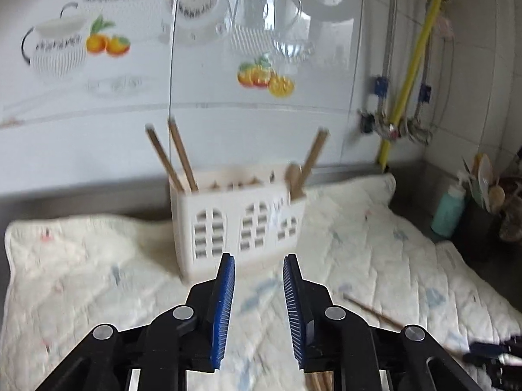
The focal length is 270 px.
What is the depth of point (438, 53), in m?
0.511
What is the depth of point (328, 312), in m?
0.075
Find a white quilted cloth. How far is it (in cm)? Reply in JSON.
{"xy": [79, 272], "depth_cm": 32.1}
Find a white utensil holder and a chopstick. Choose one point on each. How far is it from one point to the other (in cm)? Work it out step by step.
White utensil holder: pixel (247, 217), depth ≈ 33.8 cm
Chopstick: pixel (148, 130), depth ≈ 22.3 cm
Difference across the image ≈ 12.3 cm
Depth difference = 33.8 - 22.3 = 11.5 cm
Distance = sqrt(difference across the image^2 + depth difference^2) = sqrt(12.3^2 + 11.5^2) = 16.8 cm
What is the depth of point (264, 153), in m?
0.452
